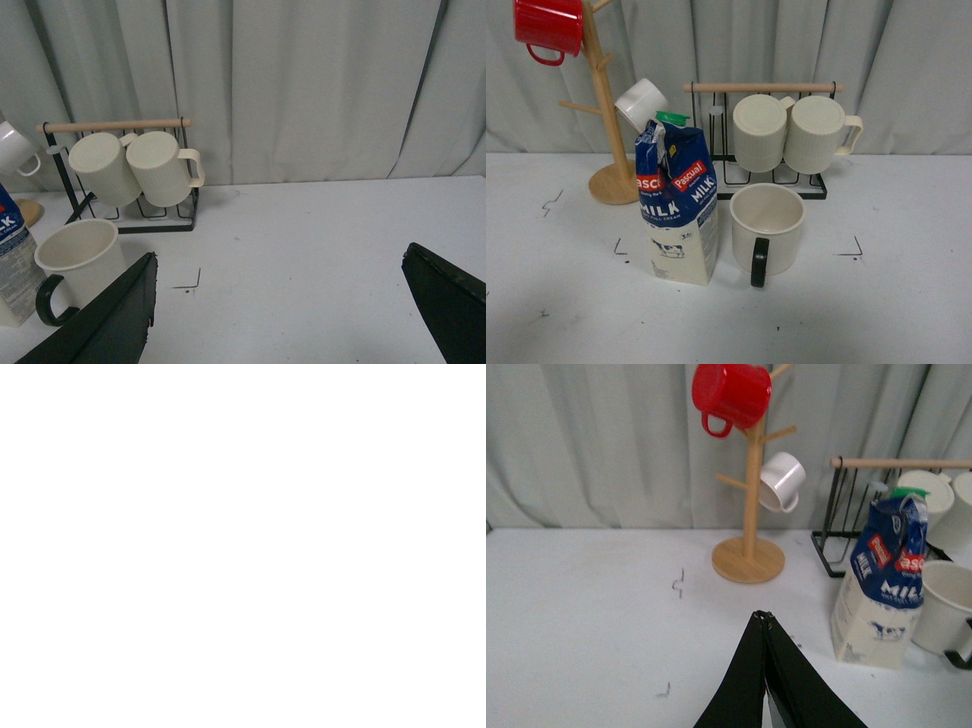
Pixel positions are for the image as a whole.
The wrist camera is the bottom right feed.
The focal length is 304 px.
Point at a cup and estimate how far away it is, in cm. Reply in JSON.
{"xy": [948, 607], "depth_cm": 33.4}
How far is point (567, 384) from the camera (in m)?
0.437
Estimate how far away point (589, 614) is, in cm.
42.7
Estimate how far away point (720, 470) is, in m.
0.515
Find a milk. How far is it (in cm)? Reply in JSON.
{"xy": [881, 584], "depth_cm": 28.2}
